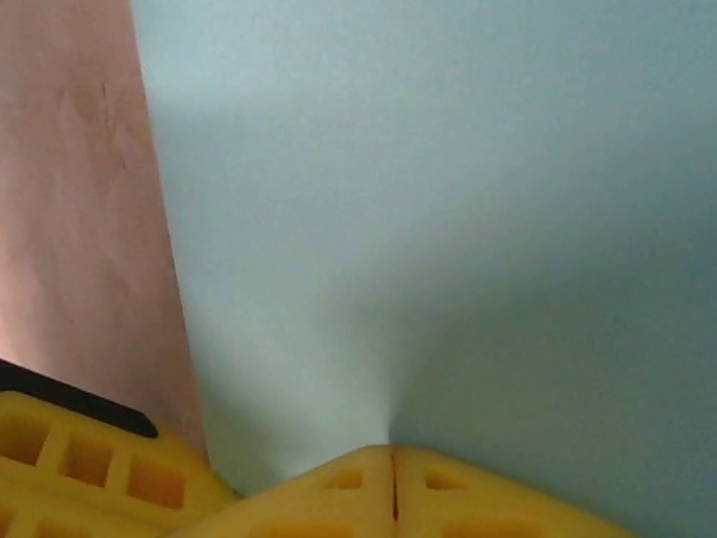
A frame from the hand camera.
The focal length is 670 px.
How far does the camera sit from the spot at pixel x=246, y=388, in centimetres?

11.6

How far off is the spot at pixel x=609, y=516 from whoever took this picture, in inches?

3.0

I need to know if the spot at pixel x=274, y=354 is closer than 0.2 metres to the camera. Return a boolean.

True

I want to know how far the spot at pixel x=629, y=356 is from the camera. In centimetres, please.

7.1

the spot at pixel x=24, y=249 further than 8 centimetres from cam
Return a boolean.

True

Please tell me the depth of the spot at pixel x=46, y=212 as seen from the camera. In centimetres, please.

15.8

